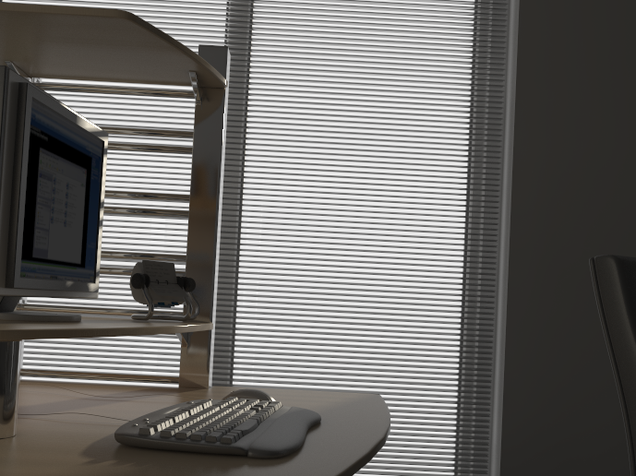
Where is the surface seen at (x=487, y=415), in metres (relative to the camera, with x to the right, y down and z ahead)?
(0.60, 0.63, 2.87)

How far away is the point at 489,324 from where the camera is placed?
9.51 ft

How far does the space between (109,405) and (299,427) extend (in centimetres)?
44

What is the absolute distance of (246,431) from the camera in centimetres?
121

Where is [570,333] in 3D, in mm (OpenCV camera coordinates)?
(875, 332, 2835)

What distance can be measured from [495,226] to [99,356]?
58.8 inches

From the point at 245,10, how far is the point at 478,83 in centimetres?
90

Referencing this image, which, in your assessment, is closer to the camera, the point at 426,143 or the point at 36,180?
the point at 36,180

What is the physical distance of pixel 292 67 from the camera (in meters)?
3.08

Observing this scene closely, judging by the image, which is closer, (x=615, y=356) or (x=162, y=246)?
(x=615, y=356)

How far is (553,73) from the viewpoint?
2.91m

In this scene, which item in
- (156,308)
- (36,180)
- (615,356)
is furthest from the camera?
(156,308)

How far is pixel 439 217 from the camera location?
9.99 feet

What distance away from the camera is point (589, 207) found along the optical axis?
287 cm

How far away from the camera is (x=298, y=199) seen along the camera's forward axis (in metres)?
3.04

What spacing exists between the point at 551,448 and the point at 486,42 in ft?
4.80

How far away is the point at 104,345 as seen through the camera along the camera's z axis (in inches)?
113

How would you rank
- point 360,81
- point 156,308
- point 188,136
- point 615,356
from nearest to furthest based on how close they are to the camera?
point 615,356 → point 188,136 → point 156,308 → point 360,81

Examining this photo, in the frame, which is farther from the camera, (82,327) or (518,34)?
(518,34)

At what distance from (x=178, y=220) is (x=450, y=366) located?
112cm

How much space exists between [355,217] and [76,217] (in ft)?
4.64

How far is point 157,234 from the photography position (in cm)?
289

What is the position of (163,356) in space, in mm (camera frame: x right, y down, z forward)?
(-564, 435, 2982)
